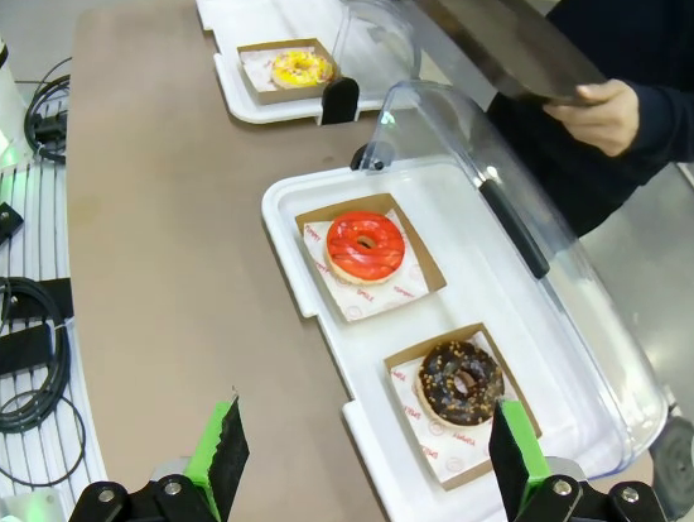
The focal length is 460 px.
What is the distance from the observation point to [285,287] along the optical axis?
1.645 feet

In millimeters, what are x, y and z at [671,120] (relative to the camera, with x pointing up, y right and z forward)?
(159, 354, 394)

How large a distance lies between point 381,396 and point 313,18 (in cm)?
71.8

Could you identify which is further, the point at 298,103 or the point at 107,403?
the point at 298,103

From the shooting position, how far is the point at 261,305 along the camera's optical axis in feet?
1.59

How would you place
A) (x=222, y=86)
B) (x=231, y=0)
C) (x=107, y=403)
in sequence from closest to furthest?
(x=107, y=403)
(x=222, y=86)
(x=231, y=0)

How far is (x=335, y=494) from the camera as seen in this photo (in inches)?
15.44

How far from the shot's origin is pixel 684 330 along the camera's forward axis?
1734mm

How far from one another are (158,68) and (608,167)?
0.75 metres

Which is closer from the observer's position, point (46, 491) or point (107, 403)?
point (107, 403)

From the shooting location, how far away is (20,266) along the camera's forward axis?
59.6 cm

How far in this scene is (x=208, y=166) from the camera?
1.886ft

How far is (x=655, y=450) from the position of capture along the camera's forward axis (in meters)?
1.01

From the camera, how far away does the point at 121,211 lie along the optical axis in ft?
1.69

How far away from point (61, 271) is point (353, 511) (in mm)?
544

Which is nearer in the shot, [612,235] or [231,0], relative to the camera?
[231,0]

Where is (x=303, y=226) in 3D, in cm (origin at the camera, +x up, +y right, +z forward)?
(3.9, -4.9, 51.6)

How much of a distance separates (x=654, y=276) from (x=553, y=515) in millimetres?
2314

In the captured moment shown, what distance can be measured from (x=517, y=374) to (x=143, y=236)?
1.531ft

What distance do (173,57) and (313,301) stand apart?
1.713 ft

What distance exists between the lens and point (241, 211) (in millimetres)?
545

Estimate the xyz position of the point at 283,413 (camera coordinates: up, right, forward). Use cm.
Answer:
(-14.9, -6.3, 42.7)

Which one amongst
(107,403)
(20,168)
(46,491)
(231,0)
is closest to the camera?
(107,403)
